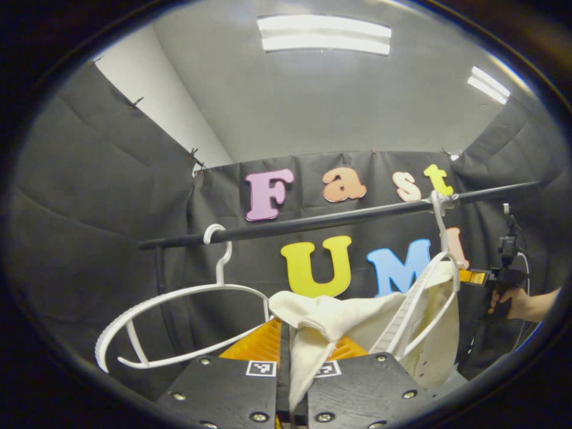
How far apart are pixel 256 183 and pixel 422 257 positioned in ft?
3.403

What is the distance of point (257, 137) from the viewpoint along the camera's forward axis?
237.7 cm

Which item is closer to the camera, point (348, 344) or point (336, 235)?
point (348, 344)

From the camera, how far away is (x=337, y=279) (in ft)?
2.530

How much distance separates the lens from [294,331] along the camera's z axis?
0.338 ft

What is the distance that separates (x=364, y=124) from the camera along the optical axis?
6.391 ft

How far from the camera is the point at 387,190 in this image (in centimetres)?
95.2

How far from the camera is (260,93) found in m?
1.713

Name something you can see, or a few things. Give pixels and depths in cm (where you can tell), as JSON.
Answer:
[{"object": "bare hanger", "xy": [173, 325]}, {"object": "cream garment", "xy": [364, 325], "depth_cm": 12.3}, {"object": "black round rail", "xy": [328, 221], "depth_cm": 22.4}]

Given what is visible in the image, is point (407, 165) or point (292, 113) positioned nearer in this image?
point (407, 165)

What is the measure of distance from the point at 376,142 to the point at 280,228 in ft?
8.308

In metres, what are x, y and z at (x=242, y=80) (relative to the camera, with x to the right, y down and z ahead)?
(-0.484, -1.623, 1.527)

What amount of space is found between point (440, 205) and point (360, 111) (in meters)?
2.181

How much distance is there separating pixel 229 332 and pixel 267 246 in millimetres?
515

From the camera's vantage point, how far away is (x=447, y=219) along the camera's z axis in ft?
2.440

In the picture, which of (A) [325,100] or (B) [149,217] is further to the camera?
(A) [325,100]

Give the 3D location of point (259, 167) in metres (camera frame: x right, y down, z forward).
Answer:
(-0.174, -0.350, 1.201)

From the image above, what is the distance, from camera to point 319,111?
1.901 m
